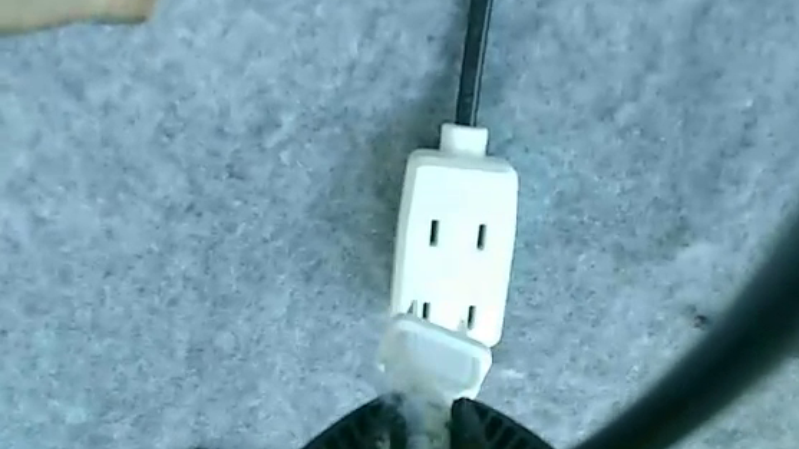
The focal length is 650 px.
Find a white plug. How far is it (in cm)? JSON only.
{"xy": [456, 214], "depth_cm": 16.0}
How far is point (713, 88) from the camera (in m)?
0.172
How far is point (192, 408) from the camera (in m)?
0.192
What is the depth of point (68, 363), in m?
0.182
